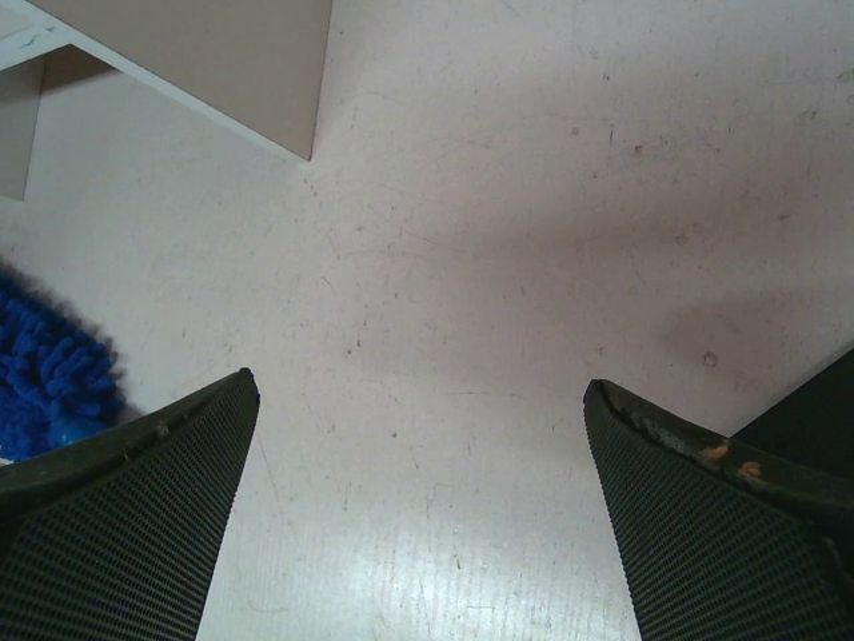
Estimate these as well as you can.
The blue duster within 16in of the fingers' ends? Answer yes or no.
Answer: yes
